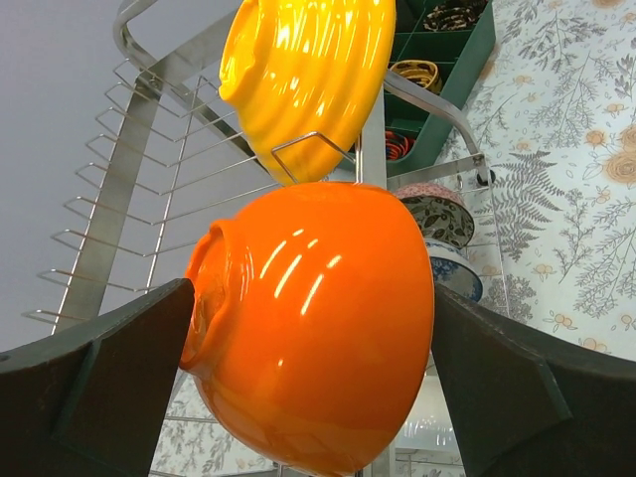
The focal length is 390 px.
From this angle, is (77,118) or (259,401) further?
(77,118)

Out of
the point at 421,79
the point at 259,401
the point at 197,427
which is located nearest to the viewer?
the point at 259,401

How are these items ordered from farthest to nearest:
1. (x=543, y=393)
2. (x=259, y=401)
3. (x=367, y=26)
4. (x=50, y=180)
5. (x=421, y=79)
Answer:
(x=421, y=79) → (x=50, y=180) → (x=367, y=26) → (x=259, y=401) → (x=543, y=393)

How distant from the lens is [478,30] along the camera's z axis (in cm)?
54.7

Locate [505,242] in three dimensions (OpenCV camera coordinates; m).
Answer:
(0.247, 0.001, 0.491)

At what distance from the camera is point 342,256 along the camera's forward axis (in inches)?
4.65

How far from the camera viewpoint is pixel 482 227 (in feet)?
1.69

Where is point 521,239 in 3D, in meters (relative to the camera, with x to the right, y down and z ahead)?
(0.262, -0.003, 0.481)

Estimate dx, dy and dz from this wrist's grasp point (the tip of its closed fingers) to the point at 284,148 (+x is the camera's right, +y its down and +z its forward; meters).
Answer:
(-0.011, -0.065, 0.046)

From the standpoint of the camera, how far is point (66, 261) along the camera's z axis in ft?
1.74

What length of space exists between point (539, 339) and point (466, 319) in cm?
2.1

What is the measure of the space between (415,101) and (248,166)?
36.7 centimetres

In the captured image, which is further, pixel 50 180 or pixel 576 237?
pixel 50 180

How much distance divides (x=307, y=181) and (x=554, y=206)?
0.41 meters

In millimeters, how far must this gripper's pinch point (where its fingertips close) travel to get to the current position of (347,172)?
79

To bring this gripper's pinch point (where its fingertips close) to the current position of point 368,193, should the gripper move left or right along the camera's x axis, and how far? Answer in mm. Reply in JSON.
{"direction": "right", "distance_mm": 22}

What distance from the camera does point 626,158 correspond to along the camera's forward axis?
17.78 inches

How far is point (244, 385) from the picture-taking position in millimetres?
119

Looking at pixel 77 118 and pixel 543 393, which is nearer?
pixel 543 393

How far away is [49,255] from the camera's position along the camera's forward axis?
515mm

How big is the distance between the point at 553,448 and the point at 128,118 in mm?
397

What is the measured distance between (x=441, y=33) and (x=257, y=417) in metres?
0.64

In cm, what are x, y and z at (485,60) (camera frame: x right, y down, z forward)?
(27.4, -28.4, 60.3)

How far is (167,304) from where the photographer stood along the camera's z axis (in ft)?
0.41

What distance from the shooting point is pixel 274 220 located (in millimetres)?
133

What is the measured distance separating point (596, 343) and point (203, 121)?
1.603 feet

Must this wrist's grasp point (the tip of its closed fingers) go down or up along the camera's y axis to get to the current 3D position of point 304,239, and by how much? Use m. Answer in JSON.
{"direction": "up", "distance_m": 0.019}
